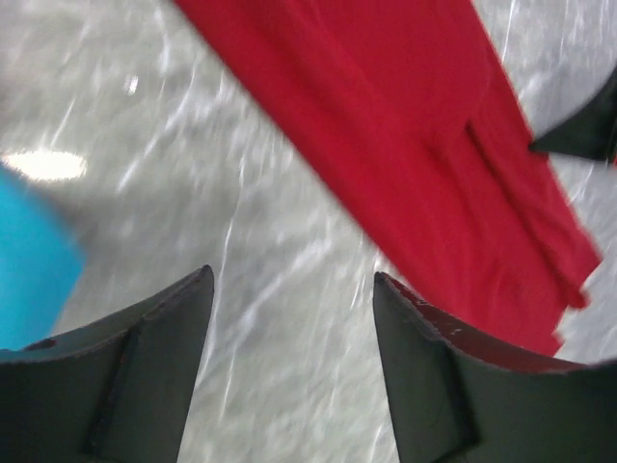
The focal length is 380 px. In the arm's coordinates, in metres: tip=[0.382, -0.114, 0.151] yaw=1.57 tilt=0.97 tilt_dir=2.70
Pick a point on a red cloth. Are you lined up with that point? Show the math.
Red cloth: pixel (390, 94)
Spot straight below the gripper: (197, 250)
Error right in the image ≈ 0.164 m
Error up in the image ≈ 0.133 m
Image right, in the arm's axes = (cos(yaw), sin(yaw)) = (cos(1.57), sin(1.57)) = (0.001, 1.000)
Image up, in the arm's axes = (-sin(yaw), cos(yaw)) = (-1.000, 0.001)
Move = error right * image right + error up * image up = 0.164 * (0.001, 1.000) + 0.133 * (-1.000, 0.001) = (-0.133, 0.164) m
New position = tip + move = (0.382, -0.114) + (-0.133, 0.164) = (0.249, 0.050) m
Distance to move = sqrt((-0.133)^2 + 0.164^2) = 0.211 m
Lined up (within 0.02 m)? 0.211 >= 0.02, so no
